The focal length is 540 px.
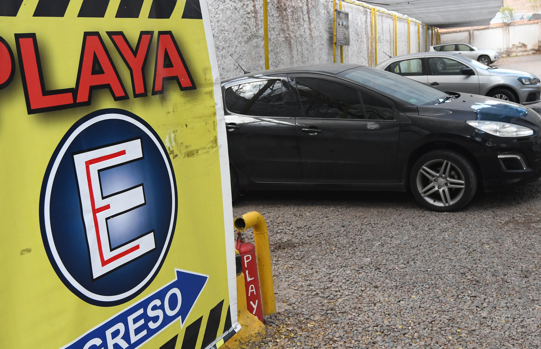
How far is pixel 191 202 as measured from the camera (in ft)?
8.26

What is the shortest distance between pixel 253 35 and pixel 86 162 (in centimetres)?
859

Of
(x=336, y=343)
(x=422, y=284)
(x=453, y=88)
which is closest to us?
(x=336, y=343)

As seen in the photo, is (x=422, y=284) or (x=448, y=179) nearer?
(x=422, y=284)

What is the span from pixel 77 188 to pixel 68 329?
498 mm

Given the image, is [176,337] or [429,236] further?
[429,236]

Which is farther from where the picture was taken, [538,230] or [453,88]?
[453,88]

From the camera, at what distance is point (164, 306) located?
7.78 ft

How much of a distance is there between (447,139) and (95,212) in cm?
423

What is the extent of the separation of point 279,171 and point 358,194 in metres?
1.08

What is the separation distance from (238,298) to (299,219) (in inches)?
101

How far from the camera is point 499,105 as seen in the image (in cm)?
590

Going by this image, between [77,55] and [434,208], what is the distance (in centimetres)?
441

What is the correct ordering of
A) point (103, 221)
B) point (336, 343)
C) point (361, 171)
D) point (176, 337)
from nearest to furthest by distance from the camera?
point (103, 221)
point (176, 337)
point (336, 343)
point (361, 171)

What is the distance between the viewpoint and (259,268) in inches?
137

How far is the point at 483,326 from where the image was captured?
3.29 m

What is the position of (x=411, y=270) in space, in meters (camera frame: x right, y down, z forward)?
(1.12, 0.76, 4.22)

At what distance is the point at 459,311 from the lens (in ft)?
11.5

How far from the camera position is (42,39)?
6.06ft

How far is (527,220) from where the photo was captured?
16.8 ft

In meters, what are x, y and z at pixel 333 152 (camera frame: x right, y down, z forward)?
(0.68, -0.23, 5.82)

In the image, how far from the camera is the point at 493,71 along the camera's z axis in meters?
11.6

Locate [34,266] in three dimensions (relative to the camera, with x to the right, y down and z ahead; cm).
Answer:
(-77, 30, 179)
